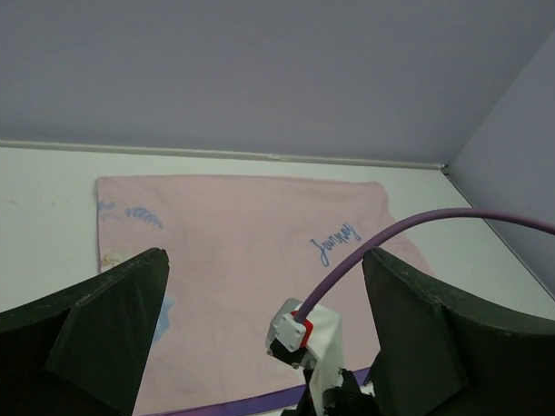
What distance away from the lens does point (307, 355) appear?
0.23 meters

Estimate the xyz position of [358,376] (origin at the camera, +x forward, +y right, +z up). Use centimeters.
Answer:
(47.8, 11.1, -23.0)

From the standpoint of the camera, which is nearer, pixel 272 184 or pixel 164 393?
pixel 164 393

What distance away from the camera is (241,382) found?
43.0cm

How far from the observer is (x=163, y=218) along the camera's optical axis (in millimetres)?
581

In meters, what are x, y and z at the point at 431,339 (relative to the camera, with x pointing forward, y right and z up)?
(0.085, 0.038, -0.032)

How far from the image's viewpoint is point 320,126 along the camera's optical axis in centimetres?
80.7

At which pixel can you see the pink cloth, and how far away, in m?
(232, 255), 0.563 m

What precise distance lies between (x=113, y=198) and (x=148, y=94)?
0.666 ft

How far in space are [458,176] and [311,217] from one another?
56.9cm

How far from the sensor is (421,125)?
0.89m

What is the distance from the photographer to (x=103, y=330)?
95 mm

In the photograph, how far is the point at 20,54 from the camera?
54.5 centimetres

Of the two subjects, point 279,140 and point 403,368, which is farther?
point 279,140

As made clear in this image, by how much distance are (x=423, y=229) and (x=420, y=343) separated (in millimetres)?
724

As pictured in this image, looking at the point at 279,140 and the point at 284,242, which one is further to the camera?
the point at 279,140

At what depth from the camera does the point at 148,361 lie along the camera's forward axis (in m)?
0.42

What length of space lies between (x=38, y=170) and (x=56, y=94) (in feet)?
0.43
